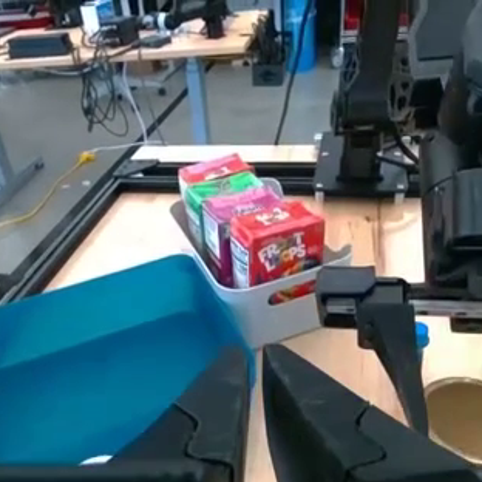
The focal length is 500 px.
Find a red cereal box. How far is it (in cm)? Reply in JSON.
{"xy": [275, 234], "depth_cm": 42.3}
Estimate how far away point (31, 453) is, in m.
0.42
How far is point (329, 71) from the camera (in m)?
4.01
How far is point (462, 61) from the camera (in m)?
0.26
